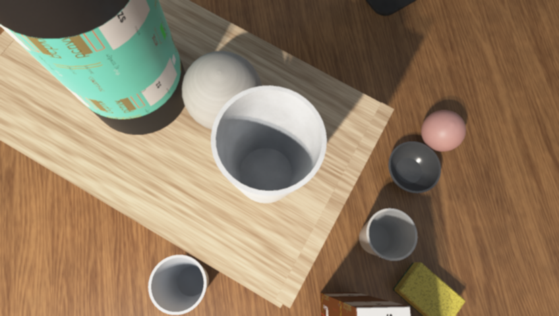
Tell me how far into the scene the cup at (177, 284) sits, measured from the camera.
[A] 593 mm
[B] 1148 mm
A

Tell me how far into the scene pixel (279, 101) sits, measured from the camera.
[A] 137 mm
[B] 1089 mm
[C] 546 mm
[D] 273 mm
D

Tell me how far into the scene the ball at (215, 83) sits, measured from the camera.
[A] 130 mm
[B] 299 mm
[C] 197 mm
[D] 86 mm
B

Tell me how far into the scene the sponge at (428, 292) sits, measured from the camera.
[A] 107 mm
[B] 583 mm
[C] 188 mm
[D] 331 mm
B

Tell me how far into the scene pixel (215, 164) sits, measured from the camera.
[A] 349 mm
[B] 126 mm
[C] 177 mm
[D] 249 mm
A

Tell me how far into the scene pixel (204, 101) sits, measured from the camera.
[A] 499 mm
[B] 303 mm
B

Is pixel (101, 85) less than 180 mm out from the lens?
[A] Yes
[B] No
B

